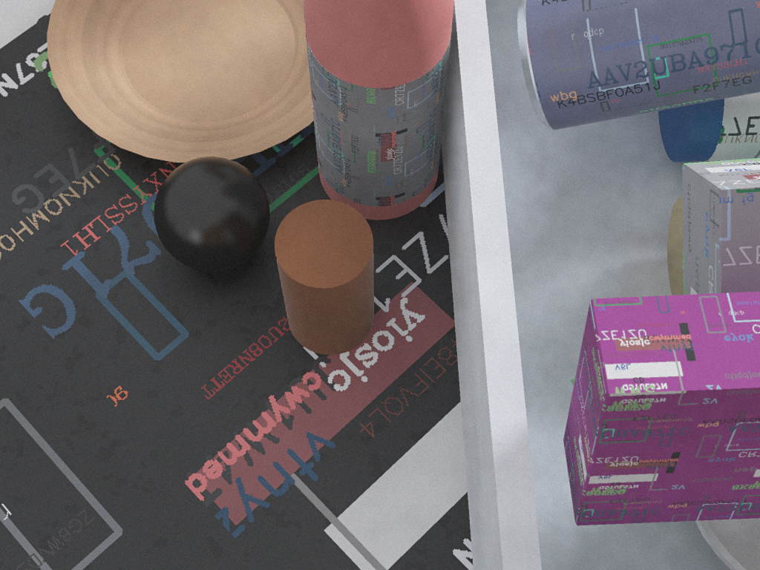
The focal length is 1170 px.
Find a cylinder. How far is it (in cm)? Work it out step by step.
Position in the image: (326, 275)
Endpoints: (280, 278), (373, 276)
Size in the image = √((373 - 280)² + (278 - 276)²) = 93 px
Physical size ≈ 4.2 cm
Distance = focal length × physical size / size in the image = 1170 × 4.2 / 93 = 52.8 cm
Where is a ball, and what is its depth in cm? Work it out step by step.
Position in the image: (211, 214)
Endpoints: (154, 214), (269, 214)
Size in the image = 269 - 154 = 115 px
Physical size ≈ 5.5 cm
Distance = focal length × physical size / size in the image = 1170 × 5.5 / 115 = 56.0 cm
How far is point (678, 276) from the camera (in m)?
0.571
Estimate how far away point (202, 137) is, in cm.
61.3
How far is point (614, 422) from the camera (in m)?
0.388
